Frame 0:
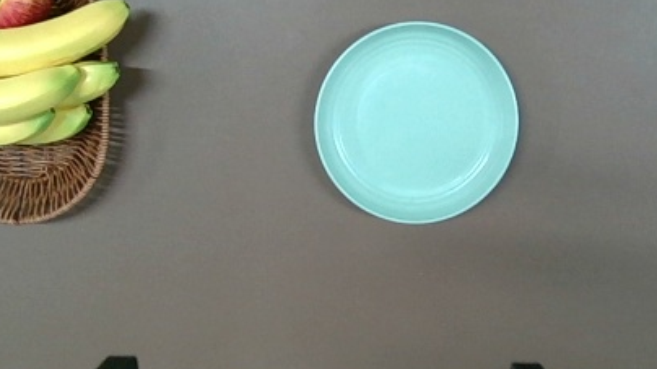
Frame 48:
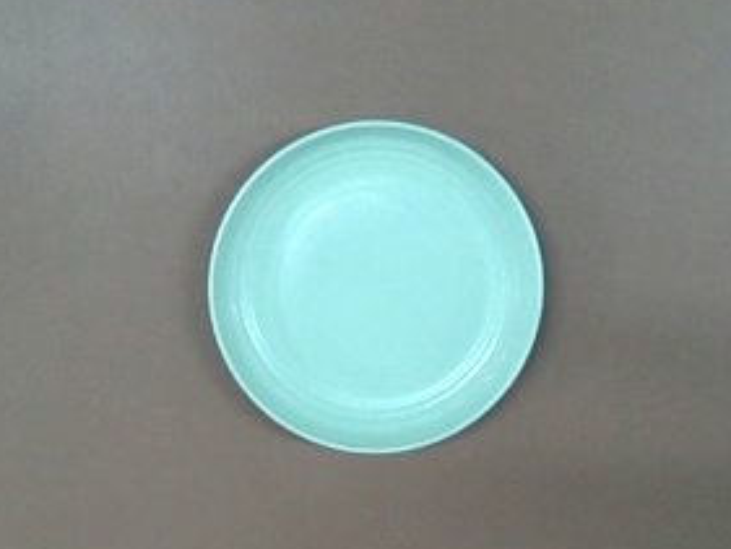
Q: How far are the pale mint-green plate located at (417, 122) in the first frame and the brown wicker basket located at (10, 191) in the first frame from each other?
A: 42.4cm
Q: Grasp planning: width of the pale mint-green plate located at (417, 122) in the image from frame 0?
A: 20.1cm
